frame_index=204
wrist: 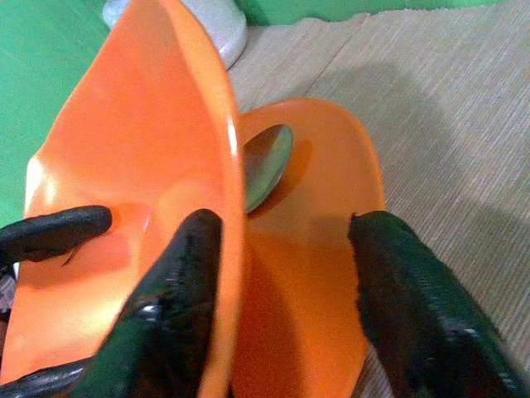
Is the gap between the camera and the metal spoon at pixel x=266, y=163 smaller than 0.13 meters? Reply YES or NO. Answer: NO
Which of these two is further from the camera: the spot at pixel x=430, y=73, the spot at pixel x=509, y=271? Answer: The spot at pixel x=430, y=73
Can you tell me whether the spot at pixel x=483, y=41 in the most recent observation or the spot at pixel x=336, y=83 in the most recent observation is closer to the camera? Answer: The spot at pixel x=483, y=41 in the most recent observation
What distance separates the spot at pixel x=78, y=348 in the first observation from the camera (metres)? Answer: 0.197 meters
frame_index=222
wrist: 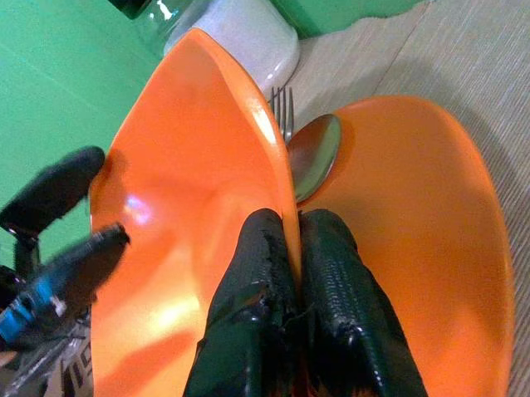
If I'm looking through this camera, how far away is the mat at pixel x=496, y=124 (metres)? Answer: 0.157 meters
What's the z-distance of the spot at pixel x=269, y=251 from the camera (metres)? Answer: 0.071 meters
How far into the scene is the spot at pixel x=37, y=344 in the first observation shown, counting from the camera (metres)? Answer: 0.197 meters
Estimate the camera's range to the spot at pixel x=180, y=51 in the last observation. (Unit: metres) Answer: 0.132 meters
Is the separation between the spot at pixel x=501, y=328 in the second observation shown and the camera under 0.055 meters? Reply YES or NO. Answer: NO
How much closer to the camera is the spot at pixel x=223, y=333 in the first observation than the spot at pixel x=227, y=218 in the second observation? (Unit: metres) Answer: 0.119 meters
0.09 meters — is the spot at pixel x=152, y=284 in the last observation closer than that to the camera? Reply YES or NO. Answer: NO
